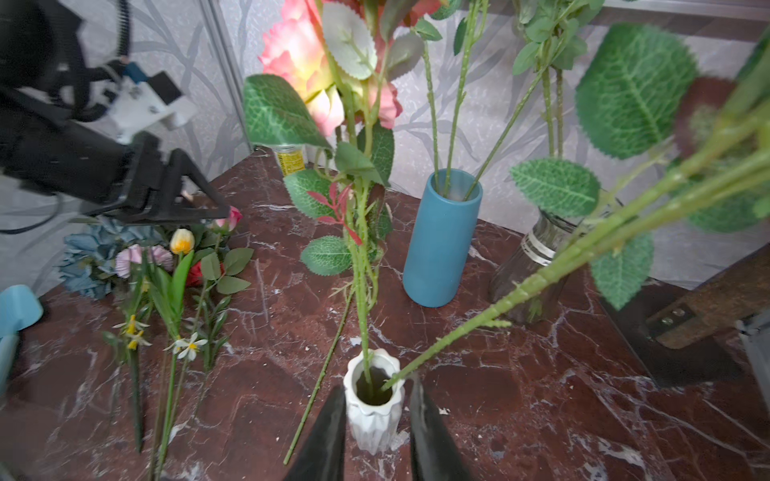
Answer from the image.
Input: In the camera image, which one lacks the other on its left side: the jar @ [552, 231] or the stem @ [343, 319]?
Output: the stem
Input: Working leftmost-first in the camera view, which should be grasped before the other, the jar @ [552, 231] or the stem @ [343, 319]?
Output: the stem
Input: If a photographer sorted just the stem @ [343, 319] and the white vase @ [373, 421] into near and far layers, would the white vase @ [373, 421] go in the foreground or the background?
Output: the foreground
